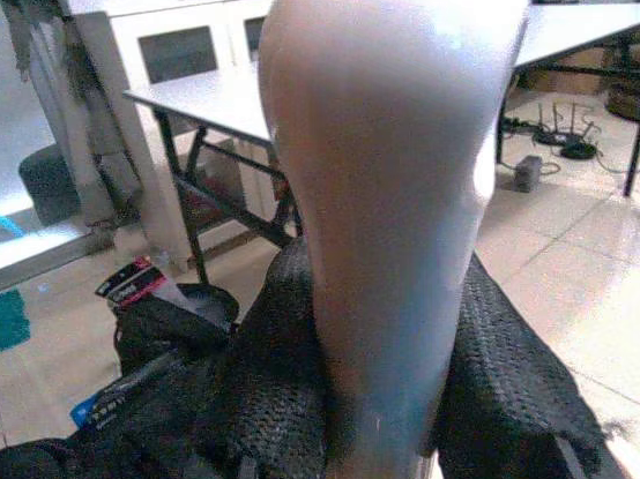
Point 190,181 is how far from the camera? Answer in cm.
~110.2 centimeters
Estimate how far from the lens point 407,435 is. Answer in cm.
~6.8 centimeters
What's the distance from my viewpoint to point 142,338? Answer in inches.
~36.6 inches
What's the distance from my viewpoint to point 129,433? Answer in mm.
~763 millimeters
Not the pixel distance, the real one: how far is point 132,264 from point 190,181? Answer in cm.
~24.8 centimeters
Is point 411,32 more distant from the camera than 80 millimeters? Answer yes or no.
No
